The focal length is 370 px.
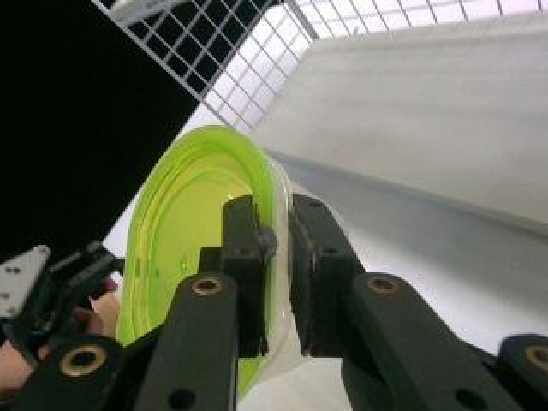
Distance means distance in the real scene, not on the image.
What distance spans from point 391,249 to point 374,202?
0.141 ft

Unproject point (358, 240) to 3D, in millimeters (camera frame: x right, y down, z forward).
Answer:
(63, 26, 288)

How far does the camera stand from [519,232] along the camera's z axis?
226 millimetres

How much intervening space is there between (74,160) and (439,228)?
3.555 feet

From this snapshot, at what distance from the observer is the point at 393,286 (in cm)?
7.5

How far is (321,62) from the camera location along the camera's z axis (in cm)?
41.0

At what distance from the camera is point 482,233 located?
23.8 cm

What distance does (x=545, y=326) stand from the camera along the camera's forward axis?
19.9 centimetres

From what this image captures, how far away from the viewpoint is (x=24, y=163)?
99.0cm

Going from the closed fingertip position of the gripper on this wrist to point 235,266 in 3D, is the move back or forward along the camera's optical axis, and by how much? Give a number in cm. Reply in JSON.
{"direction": "back", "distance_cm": 3.2}

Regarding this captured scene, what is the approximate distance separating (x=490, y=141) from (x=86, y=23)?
1.084 m

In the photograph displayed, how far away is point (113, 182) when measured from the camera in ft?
3.751

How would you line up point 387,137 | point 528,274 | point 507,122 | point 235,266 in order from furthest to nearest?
point 387,137 > point 507,122 > point 528,274 > point 235,266

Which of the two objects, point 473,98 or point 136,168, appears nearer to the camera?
point 473,98

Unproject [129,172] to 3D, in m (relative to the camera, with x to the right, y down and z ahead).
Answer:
(-0.466, -0.108, 1.159)

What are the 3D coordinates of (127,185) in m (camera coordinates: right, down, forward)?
(-0.476, -0.064, 1.169)

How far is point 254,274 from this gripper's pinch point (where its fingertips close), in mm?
32

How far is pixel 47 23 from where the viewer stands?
3.033 feet

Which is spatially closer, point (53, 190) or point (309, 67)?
point (309, 67)

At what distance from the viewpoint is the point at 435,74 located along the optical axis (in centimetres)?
30.3

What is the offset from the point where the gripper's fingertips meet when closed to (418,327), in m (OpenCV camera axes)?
(0.025, 0.014, -0.050)

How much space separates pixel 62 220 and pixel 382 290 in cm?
122.2

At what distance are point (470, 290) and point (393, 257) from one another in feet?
0.169

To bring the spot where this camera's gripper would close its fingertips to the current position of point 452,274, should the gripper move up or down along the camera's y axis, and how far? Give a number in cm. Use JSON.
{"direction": "down", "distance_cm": 3.6}

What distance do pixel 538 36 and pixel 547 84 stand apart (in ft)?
0.146

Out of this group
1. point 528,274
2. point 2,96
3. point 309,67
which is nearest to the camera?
point 528,274

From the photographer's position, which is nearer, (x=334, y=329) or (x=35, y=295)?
(x=334, y=329)
